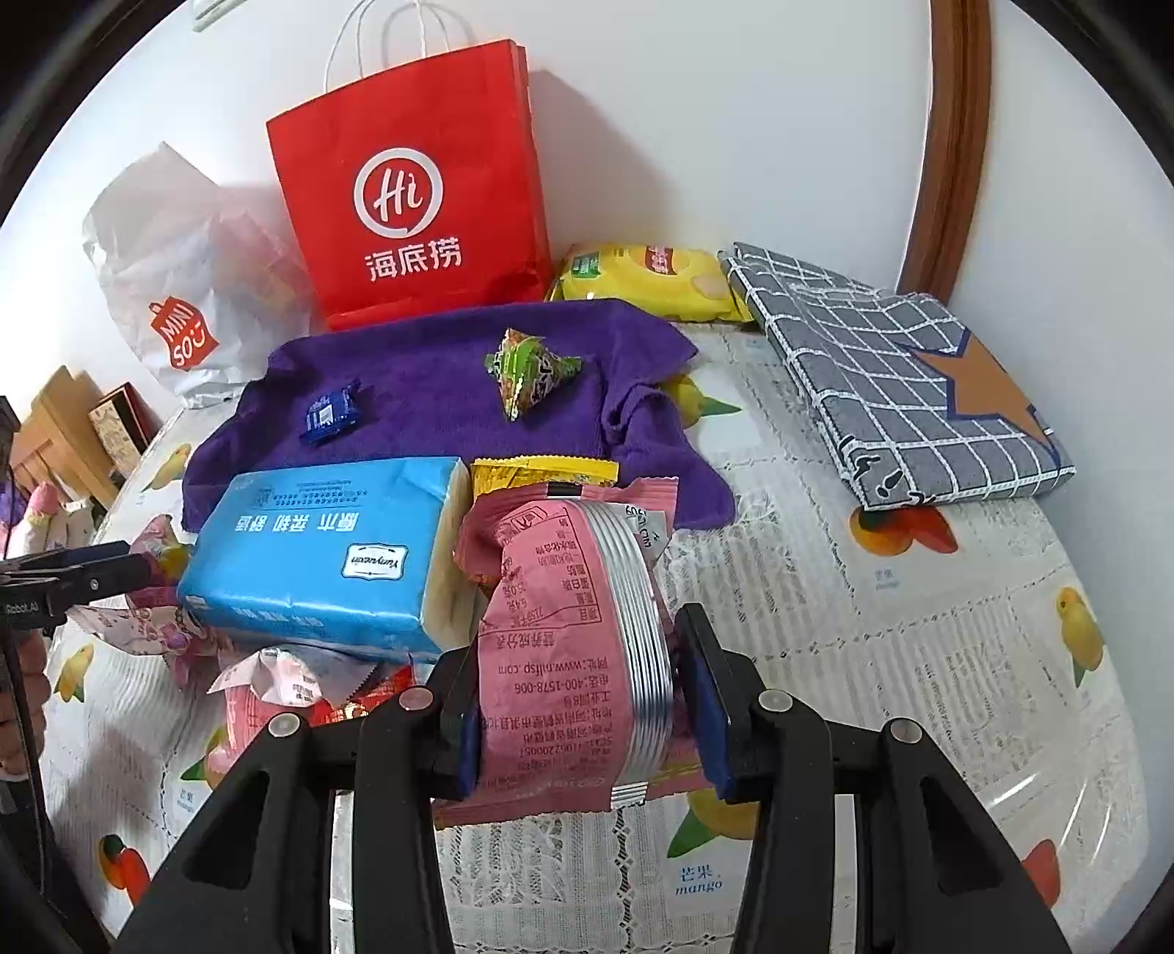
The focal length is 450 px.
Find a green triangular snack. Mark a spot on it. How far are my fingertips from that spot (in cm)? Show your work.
Where the fingertips would meet: pixel (600, 623), depth ≈ 12.9 cm
Green triangular snack: pixel (529, 371), depth ≈ 27.7 cm
Forward = object depth - fingertip depth = 27.7 - 12.9 = 14.8 cm
Right of the fingertips ≈ -4.3 cm
Down from the fingertips ≈ -11.7 cm
Straight-line distance = √(forward² + right² + down²) = √(14.8² + (-4.3)² + (-11.7)²) = 19.3 cm
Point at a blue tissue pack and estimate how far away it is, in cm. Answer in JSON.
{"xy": [331, 558], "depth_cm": 16.0}
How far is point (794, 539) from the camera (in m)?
0.223
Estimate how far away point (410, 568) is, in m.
0.158
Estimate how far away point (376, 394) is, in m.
0.336
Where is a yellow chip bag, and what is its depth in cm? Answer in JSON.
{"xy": [646, 279], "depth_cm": 37.7}
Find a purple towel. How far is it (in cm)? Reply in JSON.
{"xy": [441, 397], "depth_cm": 32.4}
